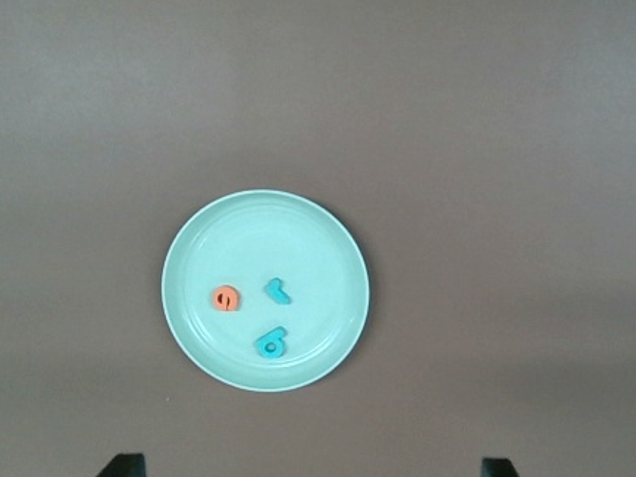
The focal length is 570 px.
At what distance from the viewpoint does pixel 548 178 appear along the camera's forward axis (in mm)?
531

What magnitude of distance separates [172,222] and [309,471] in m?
0.295

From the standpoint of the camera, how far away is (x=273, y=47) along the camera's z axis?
53.8 cm

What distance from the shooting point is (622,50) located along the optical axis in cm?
51.1

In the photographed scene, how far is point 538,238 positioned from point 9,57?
53.3 centimetres

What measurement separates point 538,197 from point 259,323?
30.0 centimetres

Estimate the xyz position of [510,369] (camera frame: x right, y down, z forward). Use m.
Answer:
(0.195, 0.132, 0.558)

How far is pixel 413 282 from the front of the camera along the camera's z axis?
0.556 m

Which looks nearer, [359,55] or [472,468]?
[359,55]

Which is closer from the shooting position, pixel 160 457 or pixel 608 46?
pixel 608 46

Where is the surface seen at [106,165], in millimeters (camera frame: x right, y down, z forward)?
(-204, -71, 568)

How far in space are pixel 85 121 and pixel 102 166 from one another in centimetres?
4.5

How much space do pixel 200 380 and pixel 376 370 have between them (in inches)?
7.18

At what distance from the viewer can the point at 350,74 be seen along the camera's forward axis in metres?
0.535

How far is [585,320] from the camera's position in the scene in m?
0.545

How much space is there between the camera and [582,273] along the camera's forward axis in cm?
53.9

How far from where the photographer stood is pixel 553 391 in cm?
55.6

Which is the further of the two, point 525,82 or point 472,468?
point 472,468

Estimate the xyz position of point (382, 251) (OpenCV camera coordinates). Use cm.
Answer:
(6.4, 1.3, 55.5)

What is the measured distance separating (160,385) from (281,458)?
148mm

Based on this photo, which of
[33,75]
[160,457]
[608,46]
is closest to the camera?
[608,46]

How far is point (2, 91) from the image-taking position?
0.567 m

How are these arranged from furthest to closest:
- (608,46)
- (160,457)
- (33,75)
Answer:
(160,457) → (33,75) → (608,46)
